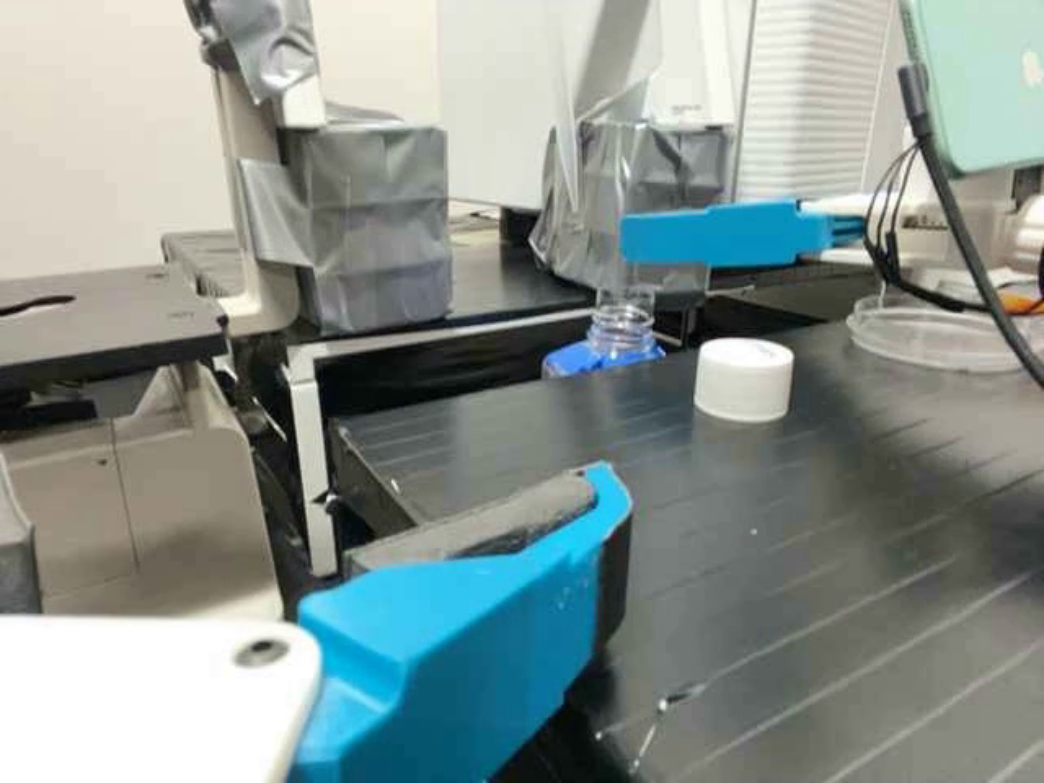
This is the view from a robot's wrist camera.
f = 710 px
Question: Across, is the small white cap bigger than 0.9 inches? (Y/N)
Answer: Y

